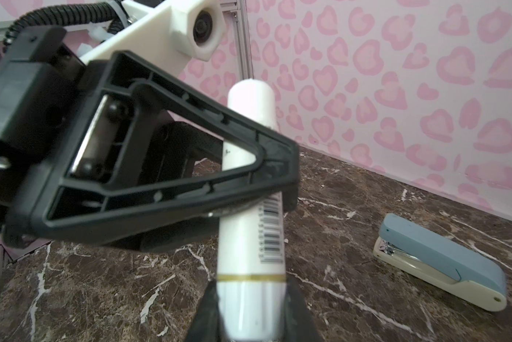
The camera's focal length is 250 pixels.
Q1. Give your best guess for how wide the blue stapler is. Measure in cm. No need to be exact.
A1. 6

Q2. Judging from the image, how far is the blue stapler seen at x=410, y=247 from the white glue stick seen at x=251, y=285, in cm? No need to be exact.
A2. 38

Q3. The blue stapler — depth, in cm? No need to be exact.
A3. 36

